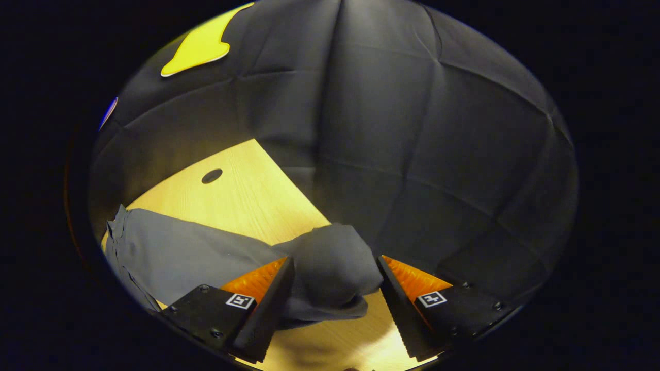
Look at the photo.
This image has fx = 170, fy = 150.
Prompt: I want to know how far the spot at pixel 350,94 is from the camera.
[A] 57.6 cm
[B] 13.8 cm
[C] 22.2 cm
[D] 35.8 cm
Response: D

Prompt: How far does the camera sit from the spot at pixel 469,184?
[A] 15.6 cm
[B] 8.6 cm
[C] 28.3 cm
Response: C

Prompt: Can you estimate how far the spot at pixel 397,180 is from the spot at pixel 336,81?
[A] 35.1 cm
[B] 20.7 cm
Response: A

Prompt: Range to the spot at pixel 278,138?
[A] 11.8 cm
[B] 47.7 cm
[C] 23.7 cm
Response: B

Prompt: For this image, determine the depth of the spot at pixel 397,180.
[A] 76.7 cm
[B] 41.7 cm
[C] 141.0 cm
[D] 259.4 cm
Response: B

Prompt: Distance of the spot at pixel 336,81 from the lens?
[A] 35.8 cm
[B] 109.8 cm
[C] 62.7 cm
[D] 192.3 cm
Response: A

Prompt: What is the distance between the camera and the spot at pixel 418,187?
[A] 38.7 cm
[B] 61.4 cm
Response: A

